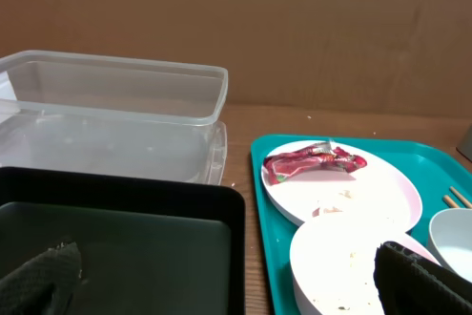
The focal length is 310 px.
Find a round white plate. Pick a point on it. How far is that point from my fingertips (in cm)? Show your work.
Where the fingertips would meet: pixel (225, 254), depth: about 9.5 cm
Round white plate: pixel (383, 191), depth: about 38.6 cm
Forward = object depth - fingertip depth = 38.6 - 9.5 = 29.1 cm
Right of the fingertips: about 19.4 cm
Down from the fingertips: about 2.5 cm
Straight-line distance = sqrt(forward^2 + right^2 + down^2) = sqrt(29.1^2 + 19.4^2 + 2.5^2) = 35.1 cm
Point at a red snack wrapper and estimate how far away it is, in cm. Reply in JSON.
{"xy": [283, 165], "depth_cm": 37.7}
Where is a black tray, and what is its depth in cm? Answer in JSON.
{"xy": [156, 230], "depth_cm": 31.5}
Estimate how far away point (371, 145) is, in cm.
47.9
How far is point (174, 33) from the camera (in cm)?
54.1
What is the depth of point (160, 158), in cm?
35.3
